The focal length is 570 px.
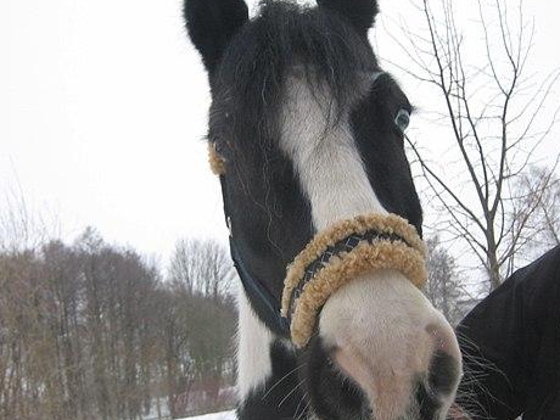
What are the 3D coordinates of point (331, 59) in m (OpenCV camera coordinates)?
(0.18, -0.52, 1.98)

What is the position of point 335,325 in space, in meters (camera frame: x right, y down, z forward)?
(0.14, 0.29, 1.40)

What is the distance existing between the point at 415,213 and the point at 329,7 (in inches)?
43.1

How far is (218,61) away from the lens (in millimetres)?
2491

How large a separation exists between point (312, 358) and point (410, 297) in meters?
0.30

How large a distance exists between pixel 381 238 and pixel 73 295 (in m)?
48.4

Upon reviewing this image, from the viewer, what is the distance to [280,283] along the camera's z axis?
1860 millimetres

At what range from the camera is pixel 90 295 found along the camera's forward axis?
47.4 m

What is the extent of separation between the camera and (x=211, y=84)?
2533 mm

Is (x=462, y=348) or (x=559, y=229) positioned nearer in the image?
(x=462, y=348)

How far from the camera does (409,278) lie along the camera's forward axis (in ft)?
5.04

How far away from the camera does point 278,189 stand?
70.3 inches

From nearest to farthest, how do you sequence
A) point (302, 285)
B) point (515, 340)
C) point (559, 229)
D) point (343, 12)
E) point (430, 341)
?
point (430, 341) → point (302, 285) → point (515, 340) → point (343, 12) → point (559, 229)

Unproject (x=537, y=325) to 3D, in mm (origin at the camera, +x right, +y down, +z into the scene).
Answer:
(891, 399, 1910)

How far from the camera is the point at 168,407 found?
1599 inches

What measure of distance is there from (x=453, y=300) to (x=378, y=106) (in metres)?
5.69

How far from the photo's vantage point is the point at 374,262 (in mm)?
1445

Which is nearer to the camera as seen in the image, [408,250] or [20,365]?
[408,250]

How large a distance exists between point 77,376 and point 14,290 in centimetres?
2008

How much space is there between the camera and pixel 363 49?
220 centimetres

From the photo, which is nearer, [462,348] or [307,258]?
[307,258]

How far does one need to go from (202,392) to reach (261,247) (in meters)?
37.7

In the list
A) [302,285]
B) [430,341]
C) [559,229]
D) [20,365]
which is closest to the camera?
[430,341]
